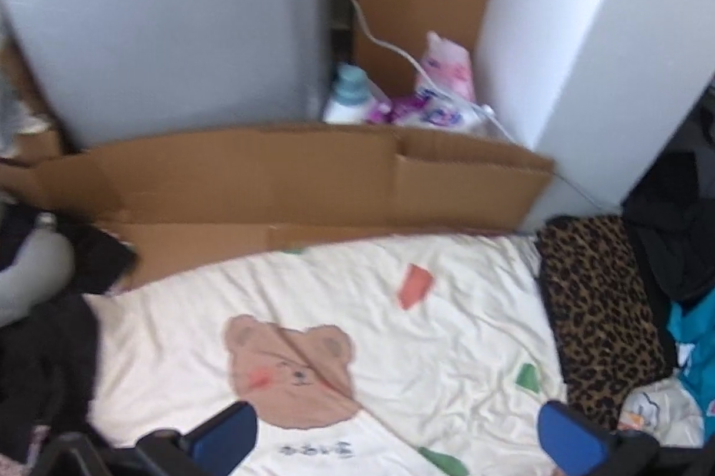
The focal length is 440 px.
Looking at the brown bear seen at (289,365), how wide is it?
A: 7.9 inches
B: 4.7 inches
=> A
Work out how far the cream sheet seen at (342,312) is from the camera's viewpoint.
A: 28.9 inches
B: 14.8 inches
=> A
